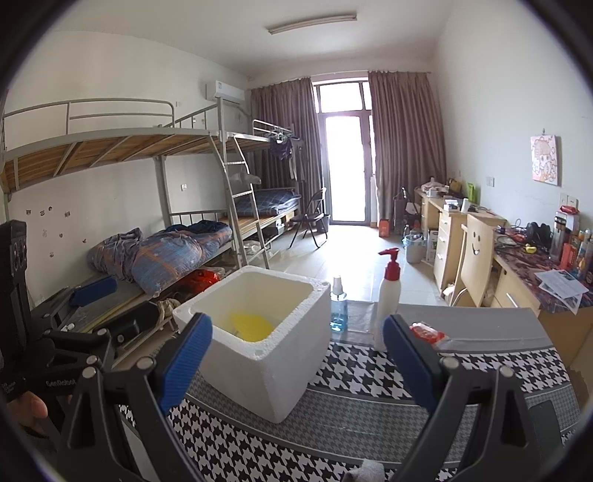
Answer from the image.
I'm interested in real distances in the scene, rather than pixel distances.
### how far between point [406, 354] and point [204, 197]
3.29 meters.

### how far between point [377, 241] and point [332, 188]
1.33 meters.

### how far between point [356, 189] and point [331, 112]
1.42 meters.

### Farther one, point [406, 354] or point [331, 112]?
Point [331, 112].

### I want the one farther from the camera, point [185, 100] or point [356, 189].
Point [356, 189].

